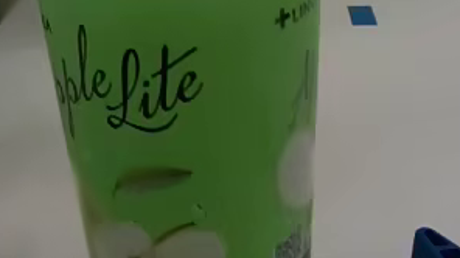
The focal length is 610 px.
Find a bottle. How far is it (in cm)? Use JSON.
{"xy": [179, 14], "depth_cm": 11.0}
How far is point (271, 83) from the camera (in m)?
0.121
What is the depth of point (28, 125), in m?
0.369
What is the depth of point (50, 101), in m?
0.391
